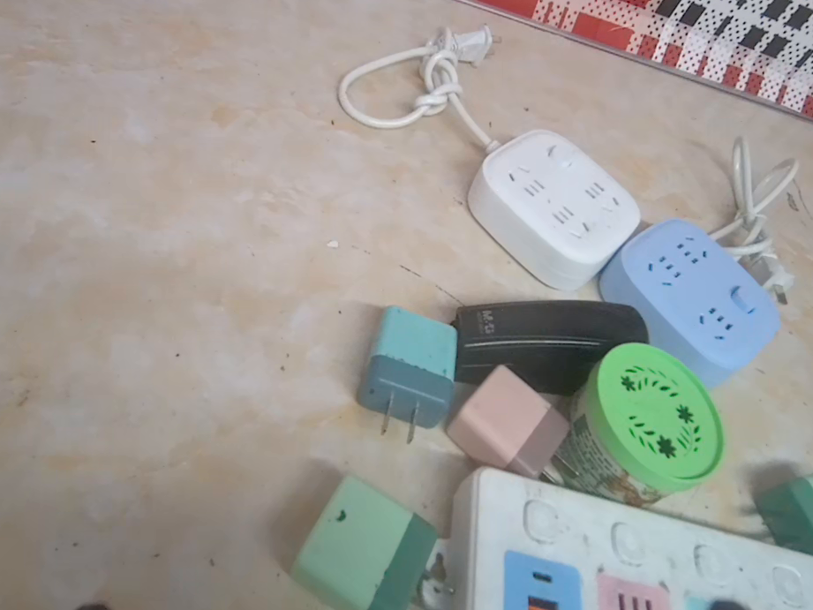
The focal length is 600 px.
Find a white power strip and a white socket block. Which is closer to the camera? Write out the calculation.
White power strip: at (585, 584), depth ≈ 24.4 cm
White socket block: at (550, 206), depth ≈ 37.8 cm
Comparison: 24.4 < 37.8
Answer: white power strip
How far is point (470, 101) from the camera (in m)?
0.47
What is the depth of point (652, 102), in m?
0.56
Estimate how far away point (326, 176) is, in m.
0.37
